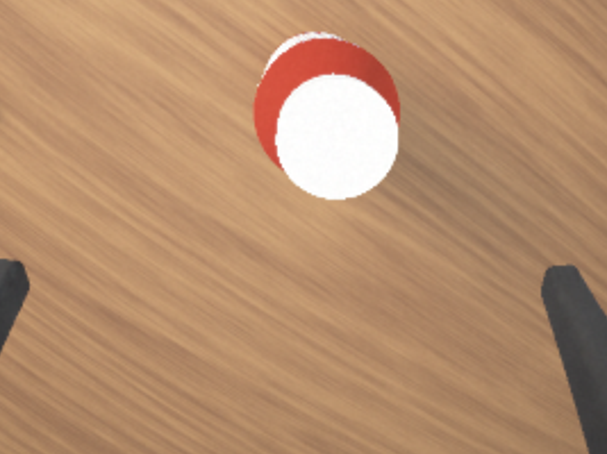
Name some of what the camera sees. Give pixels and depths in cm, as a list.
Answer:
- bottle (328, 114): 16.0 cm

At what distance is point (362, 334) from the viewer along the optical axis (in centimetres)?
34.3

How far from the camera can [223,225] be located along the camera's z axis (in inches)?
12.70

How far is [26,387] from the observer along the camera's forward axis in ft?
1.152

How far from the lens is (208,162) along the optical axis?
313 mm

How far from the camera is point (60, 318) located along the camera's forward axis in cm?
33.7

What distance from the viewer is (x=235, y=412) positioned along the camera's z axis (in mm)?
356

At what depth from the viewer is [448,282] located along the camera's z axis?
13.18 inches

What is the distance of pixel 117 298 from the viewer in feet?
1.095
